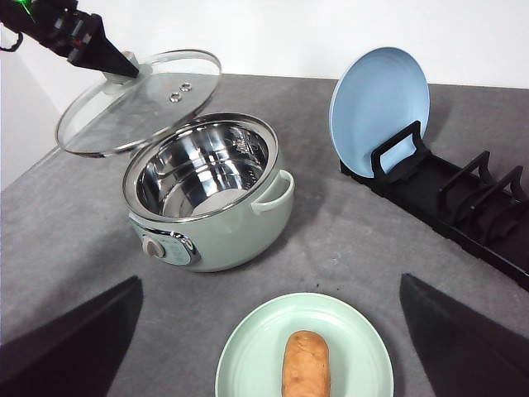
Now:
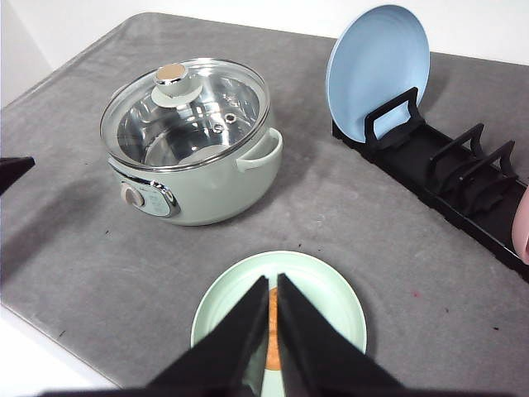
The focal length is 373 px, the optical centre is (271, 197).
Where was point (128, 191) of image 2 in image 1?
[150, 243]
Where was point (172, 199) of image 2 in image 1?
[192, 248]
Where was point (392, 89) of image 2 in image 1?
[395, 124]
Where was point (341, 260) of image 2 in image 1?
[361, 297]
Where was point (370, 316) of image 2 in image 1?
[395, 355]
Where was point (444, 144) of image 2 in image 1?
[452, 173]
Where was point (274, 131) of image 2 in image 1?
[285, 172]
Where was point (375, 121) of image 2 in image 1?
[382, 155]
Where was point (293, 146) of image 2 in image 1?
[303, 186]
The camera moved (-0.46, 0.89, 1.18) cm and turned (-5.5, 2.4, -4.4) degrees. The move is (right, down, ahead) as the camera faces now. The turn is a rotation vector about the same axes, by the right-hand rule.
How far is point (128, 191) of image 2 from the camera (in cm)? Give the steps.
Same point in image 1: (150, 243)
Lens distortion: small
With the camera's turn undone = (150, 243) rotated by (5.5, -2.4, 4.4) degrees = (131, 197)
Parallax in y = 197 − 191 = 6 px, too small to triangulate
Estimated depth ≈ 49.6 cm
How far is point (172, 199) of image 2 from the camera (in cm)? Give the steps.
Same point in image 1: (192, 248)
Lens distortion: small
With the camera's turn undone = (192, 248) rotated by (5.5, -2.4, 4.4) degrees = (174, 205)
Parallax in y = 205 − 199 = 6 px, too small to triangulate
Estimated depth ≈ 48.6 cm
